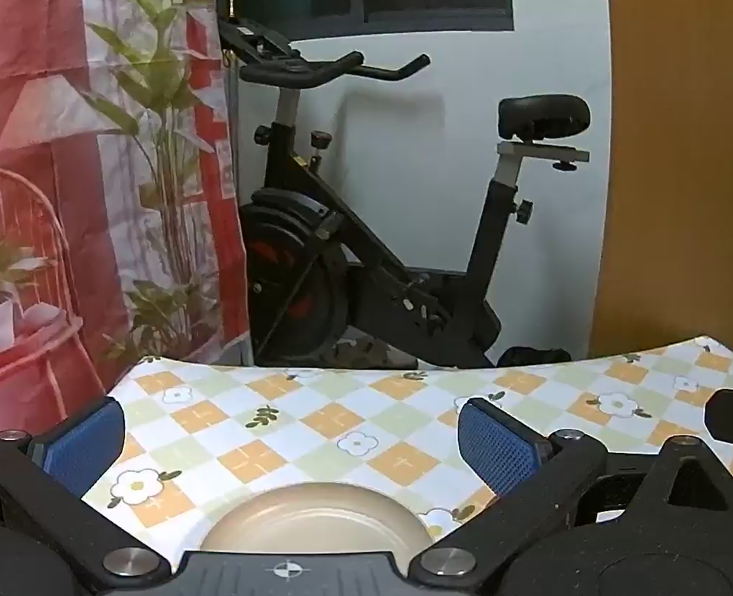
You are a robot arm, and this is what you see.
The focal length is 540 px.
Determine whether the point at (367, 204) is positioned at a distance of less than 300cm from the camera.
yes

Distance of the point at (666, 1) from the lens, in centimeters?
58.0

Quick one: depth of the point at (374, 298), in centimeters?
137.5

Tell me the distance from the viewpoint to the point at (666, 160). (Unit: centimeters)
66.9

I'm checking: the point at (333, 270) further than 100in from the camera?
no

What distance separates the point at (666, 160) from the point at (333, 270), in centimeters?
87.7

